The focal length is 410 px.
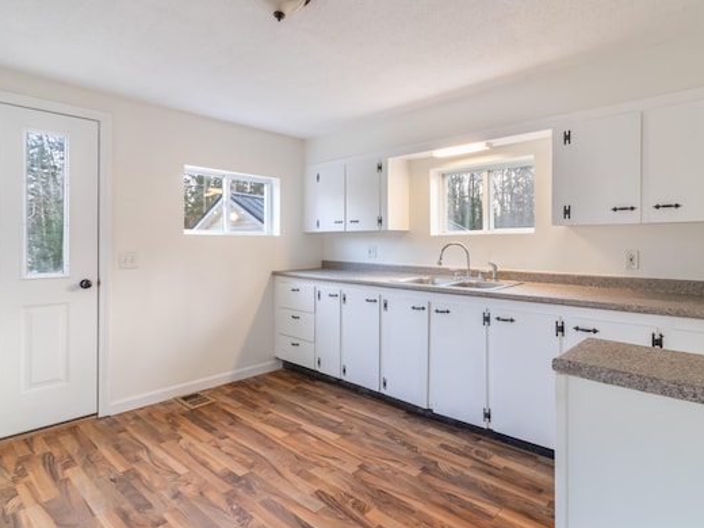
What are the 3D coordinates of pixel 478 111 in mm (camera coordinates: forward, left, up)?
(2887, -917, 1095)

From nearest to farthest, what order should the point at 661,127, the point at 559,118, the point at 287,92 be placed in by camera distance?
the point at 661,127, the point at 559,118, the point at 287,92

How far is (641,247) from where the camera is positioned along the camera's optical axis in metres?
2.32

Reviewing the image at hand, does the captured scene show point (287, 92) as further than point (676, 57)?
Yes

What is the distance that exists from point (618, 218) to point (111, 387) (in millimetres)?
3520

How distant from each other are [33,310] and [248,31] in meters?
2.23

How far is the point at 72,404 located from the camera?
296 cm

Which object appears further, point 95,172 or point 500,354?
point 95,172

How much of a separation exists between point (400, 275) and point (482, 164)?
114 cm

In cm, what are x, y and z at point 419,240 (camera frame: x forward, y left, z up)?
(356, -60, 21)

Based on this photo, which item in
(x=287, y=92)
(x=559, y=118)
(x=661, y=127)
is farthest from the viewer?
(x=287, y=92)

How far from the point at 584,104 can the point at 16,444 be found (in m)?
4.01

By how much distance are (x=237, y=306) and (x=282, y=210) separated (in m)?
1.02

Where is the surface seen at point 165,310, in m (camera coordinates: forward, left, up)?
(3.35, 1.45, -0.37)

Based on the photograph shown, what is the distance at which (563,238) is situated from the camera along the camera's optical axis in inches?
104

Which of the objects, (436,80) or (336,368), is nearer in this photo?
(436,80)

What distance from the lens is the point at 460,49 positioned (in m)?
2.23

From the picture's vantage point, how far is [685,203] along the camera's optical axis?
1948 mm

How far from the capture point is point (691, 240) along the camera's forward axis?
7.04ft

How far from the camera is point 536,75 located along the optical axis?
253cm

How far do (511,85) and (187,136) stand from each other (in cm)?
252

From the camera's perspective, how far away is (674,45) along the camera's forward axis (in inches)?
80.8

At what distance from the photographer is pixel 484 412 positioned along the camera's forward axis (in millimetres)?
2449
